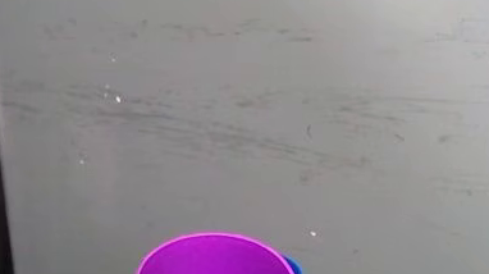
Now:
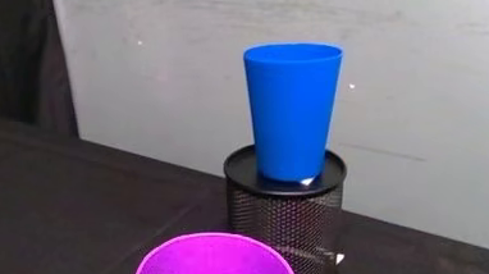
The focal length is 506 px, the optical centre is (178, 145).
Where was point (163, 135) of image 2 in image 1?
[103, 265]
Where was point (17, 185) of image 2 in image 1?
out of view
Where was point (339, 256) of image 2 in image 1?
out of view
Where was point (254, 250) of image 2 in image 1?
moved
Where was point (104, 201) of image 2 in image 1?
out of view
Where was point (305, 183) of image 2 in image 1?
out of view
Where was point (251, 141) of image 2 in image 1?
out of view
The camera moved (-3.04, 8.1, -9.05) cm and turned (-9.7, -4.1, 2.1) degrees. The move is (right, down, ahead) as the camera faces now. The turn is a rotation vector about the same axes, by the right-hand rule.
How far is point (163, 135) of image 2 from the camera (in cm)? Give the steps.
Same point in image 1: (103, 265)
Lens distortion: small
With the camera's turn undone = (103, 265) rotated by (9.7, 4.1, -2.1) degrees = (144, 179)
Shift in y = 179 - 135 = 44 px
Pixels from centre = 179 - 145 = 34 px
Depth = (focal length × move down - pixels from centre × move ahead) / shift = (506 × 8.1 - 34 × (-9.05)) / 44 = (4098.6 - (-307.7)) / 44 = 4406.3 / 44 = 100.1 cm
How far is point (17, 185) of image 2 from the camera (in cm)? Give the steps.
Same point in image 1: out of view, so can't triangulate
Estimated depth ≈ 57.2 cm
